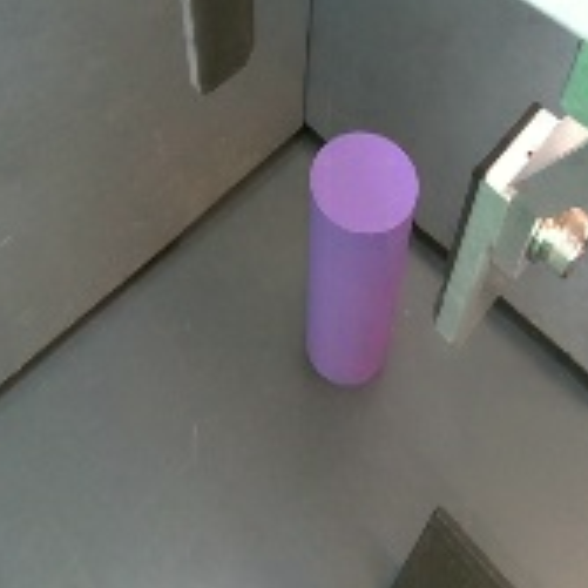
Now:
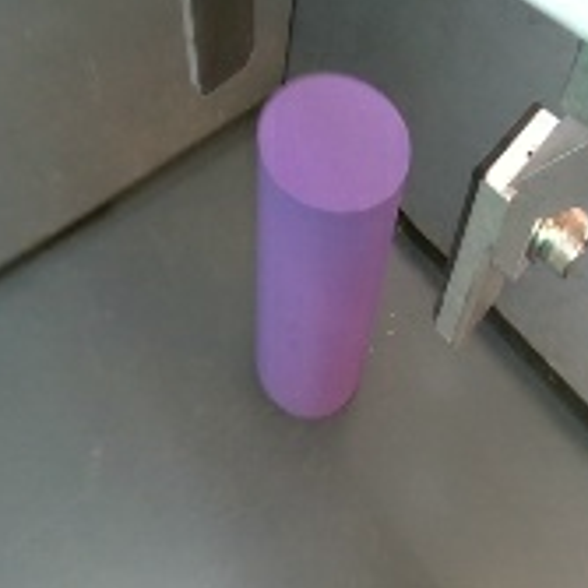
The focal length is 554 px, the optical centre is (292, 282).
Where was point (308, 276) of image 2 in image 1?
[349, 278]
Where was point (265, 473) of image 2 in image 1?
[322, 430]
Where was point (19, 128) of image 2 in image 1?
[108, 191]
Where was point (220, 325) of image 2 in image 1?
[275, 324]
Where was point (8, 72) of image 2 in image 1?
[98, 149]
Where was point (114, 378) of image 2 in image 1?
[199, 374]
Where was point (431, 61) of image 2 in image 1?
[424, 95]
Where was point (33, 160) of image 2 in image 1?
[119, 214]
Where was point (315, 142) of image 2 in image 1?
[348, 184]
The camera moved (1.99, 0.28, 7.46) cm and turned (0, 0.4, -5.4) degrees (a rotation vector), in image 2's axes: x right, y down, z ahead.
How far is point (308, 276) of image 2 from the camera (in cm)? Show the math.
Same point in image 1: (349, 278)
Lens distortion: small
Without the rotation = (349, 278) rotated by (0, -0.4, 5.4) degrees = (345, 283)
Disparity in x = 345 − 308 = 37 px
Pixels from centre = 345 − 292 = 53 px
Depth = (focal length × move right − pixels from centre × move ahead) / disparity = (554 × 1.99 − 53 × 7.46) / 37 = (1102.46 − 395.38) / 37 = 707.08 / 37 = 19.1 cm
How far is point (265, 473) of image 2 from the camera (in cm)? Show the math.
Same point in image 1: (322, 430)
Lens distortion: small, but non-square pixels can throw off triangulation
Depth ≈ 23.0 cm
